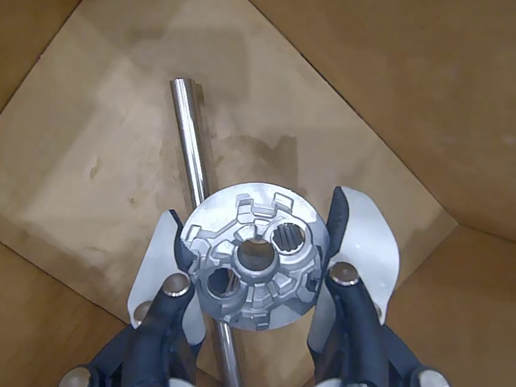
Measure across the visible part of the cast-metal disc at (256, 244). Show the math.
Real size ≈ 5.6 cm
Opposite edges: (242, 184), (276, 327)
Apparent size = √((276 - 242)² + (327 - 184)²) = 147 px
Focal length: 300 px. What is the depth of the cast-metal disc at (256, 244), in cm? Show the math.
Depth = focal length × real size / apparent size = 300 × 5.6 / 147 = 11.4 cm
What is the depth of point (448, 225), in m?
0.221
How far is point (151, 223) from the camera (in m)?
0.197
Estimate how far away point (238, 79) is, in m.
0.181
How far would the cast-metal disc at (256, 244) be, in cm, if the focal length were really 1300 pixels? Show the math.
Depth = focal length × real size / apparent size = 1300 × 5.6 / 147 = 49.5 cm
